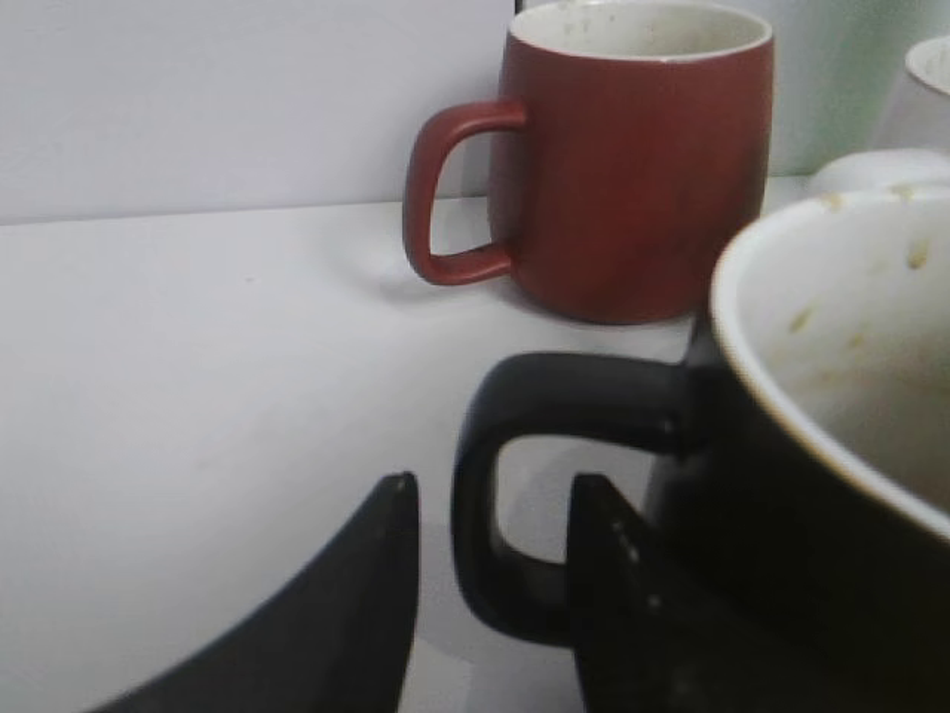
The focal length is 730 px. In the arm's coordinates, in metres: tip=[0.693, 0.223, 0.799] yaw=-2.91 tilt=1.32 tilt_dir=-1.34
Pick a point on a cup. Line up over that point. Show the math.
Cup: at (831, 507)
Spot straight below the gripper: (491, 547)
Error right in the picture ≈ 0.031 m
Error up in the picture ≈ -0.030 m (measured parallel to the ground, though from here the point appears above the landing spot)
Picture right, in the arm's axes = (cos(yaw), sin(yaw)) = (cos(-2.91), sin(-2.91)) = (-0.973, -0.230)
Picture up, in the arm's axes = (-sin(yaw), cos(yaw)) = (0.230, -0.973)
Move = error right × picture right + error up × picture up = 0.031 × (-0.973, -0.230) + (-0.030) × (0.230, -0.973) = (-0.037, 0.022) m
Goal = tip + move = (0.693, 0.223) + (-0.037, 0.022) = (0.656, 0.245) m
Length of the move = √((-0.037)² + 0.022²) = 0.043 m
Lined up before the move (within 0.02 m)? 0.043 ≥ 0.02, so no
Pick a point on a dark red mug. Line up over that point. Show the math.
Dark red mug: at (639, 165)
Spot straight below the gripper: (491, 547)
Error right in the picture ≈ 0.041 m
Error up in the picture ≈ 0.114 m
Picture right, in the arm's axes = (cos(yaw), sin(yaw)) = (cos(-2.91), sin(-2.91)) = (-0.973, -0.230)
Picture up, in the arm's axes = (-sin(yaw), cos(yaw)) = (0.230, -0.973)
Move = error right × picture right + error up × picture up = 0.041 × (-0.973, -0.230) + 0.114 × (0.230, -0.973) = (-0.014, -0.120) m
Goal = tip + move = (0.693, 0.223) + (-0.014, -0.120) = (0.679, 0.103) m
Length of the move = √((-0.014)² + (-0.120)²) = 0.121 m
Lined up before the move (within 0.02 m)? 0.121 ≥ 0.02, so no
